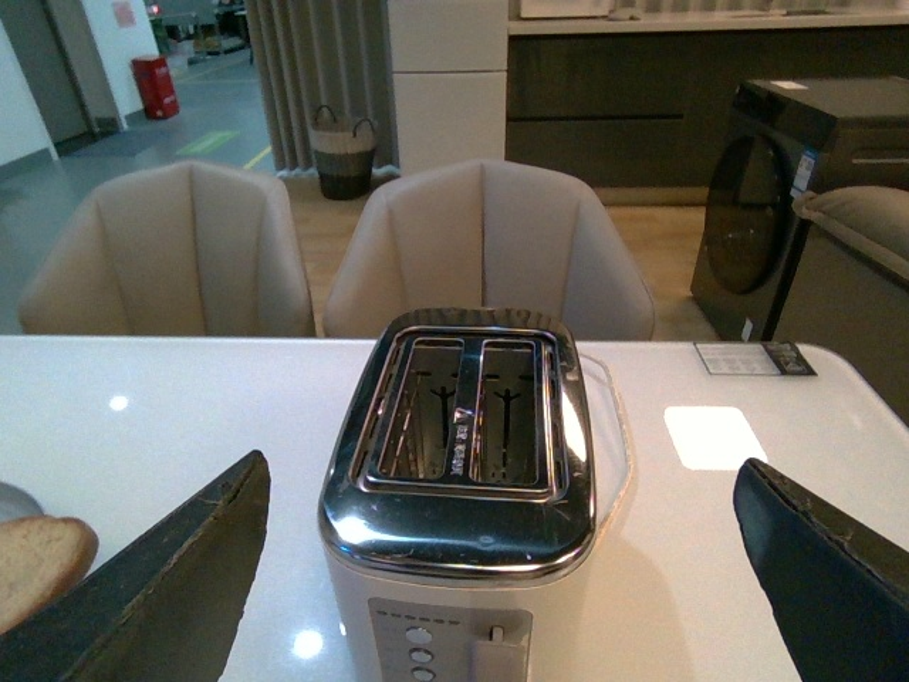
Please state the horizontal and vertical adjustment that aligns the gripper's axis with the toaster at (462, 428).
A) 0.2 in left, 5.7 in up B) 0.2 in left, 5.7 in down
B
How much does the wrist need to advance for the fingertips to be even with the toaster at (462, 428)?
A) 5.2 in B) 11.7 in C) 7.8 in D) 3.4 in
C
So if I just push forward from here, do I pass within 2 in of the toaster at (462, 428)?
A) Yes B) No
B
